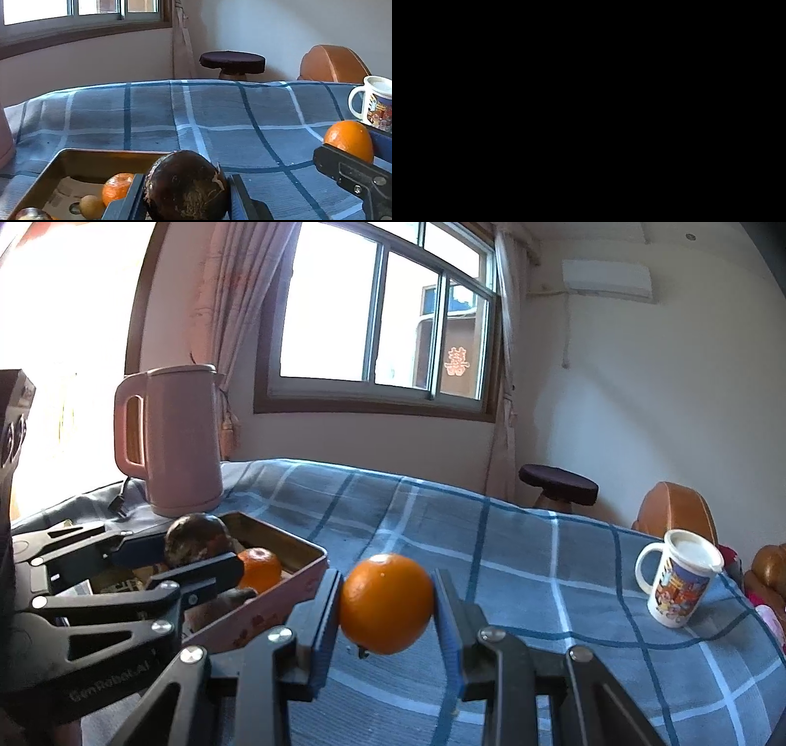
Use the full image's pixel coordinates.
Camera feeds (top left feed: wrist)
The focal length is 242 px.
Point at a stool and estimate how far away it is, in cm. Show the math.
Position in the image: (232, 64)
Edge pixels: (200, 62), (264, 68)
Size in pixels = √((264 − 200)² + (68 − 62)²) = 64 px
Actual size ≈ 59.1 cm
Depth = focal length × actual size ÷ size in pixels = 242 × 59.1 ÷ 64 = 223.5 cm
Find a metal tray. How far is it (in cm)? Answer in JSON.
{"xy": [100, 153], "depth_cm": 24.8}
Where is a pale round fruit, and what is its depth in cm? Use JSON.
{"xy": [89, 205], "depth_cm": 20.5}
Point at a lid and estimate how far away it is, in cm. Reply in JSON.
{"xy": [385, 86], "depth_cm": 36.9}
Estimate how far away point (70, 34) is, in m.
1.223
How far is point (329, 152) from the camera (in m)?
0.117
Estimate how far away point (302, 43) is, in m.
2.222
